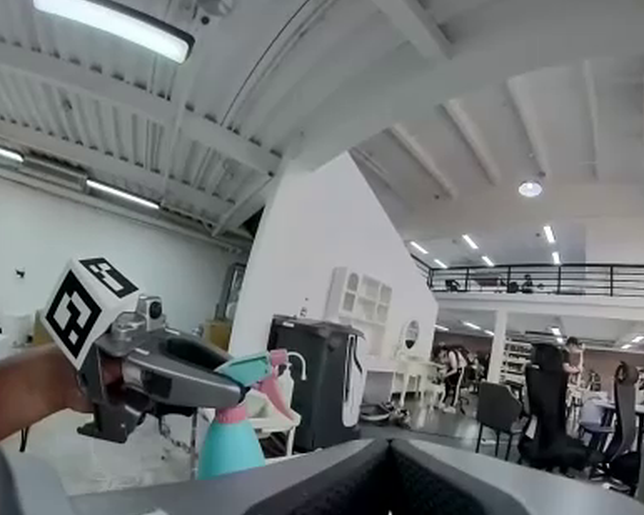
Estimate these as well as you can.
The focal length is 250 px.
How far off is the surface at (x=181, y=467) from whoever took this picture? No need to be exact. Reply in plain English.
The distance from the camera to the surface at (x=181, y=467) is 1.5 metres.
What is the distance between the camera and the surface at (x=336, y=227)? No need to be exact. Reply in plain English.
The estimated depth of the surface at (x=336, y=227) from the camera is 3.5 metres.
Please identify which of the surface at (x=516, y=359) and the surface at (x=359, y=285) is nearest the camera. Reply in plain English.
Between the surface at (x=516, y=359) and the surface at (x=359, y=285), the one more in the foreground is the surface at (x=359, y=285).
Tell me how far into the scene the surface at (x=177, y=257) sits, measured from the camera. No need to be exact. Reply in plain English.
The camera is separated from the surface at (x=177, y=257) by 4.6 metres.
